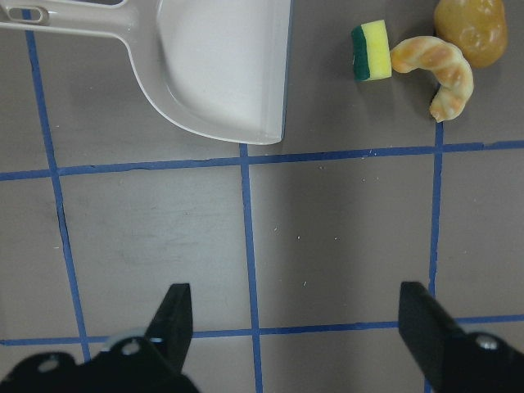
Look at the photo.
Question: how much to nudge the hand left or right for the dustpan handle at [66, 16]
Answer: Left: 21.1 centimeters.

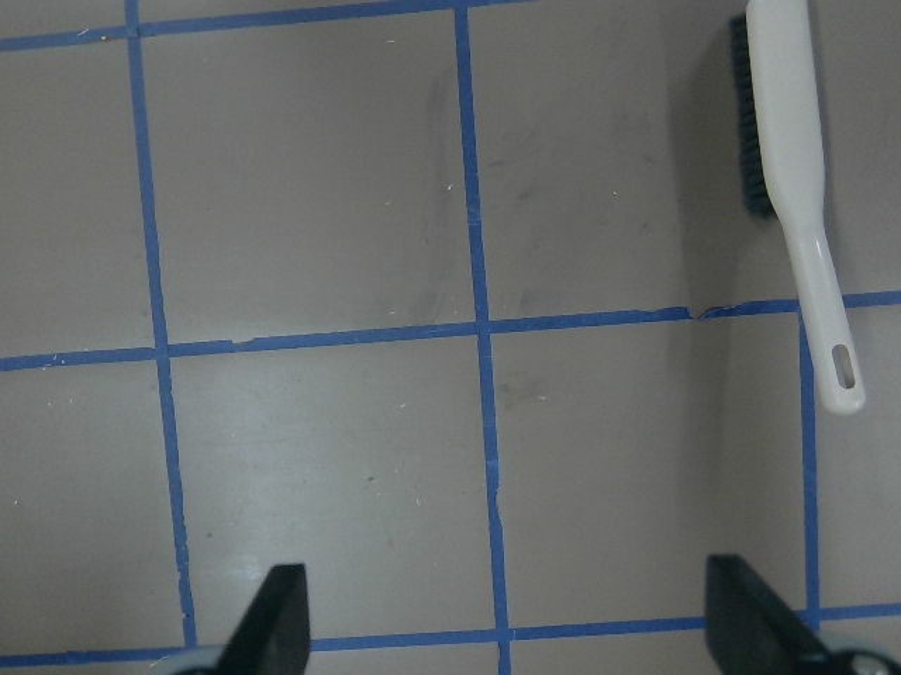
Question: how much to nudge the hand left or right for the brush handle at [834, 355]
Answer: Right: 22.1 centimeters.

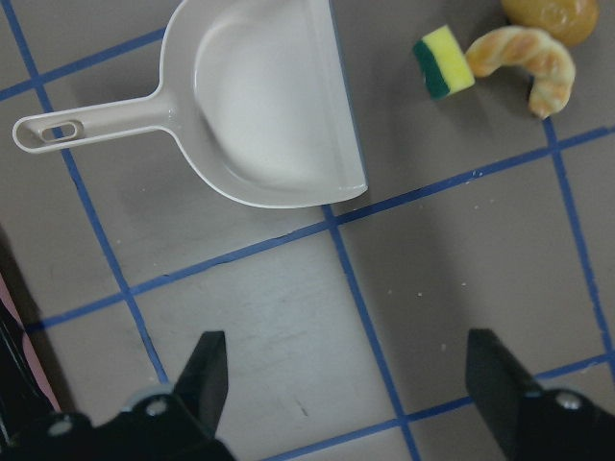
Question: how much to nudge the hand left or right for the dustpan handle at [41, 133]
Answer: Left: 25.3 centimeters.

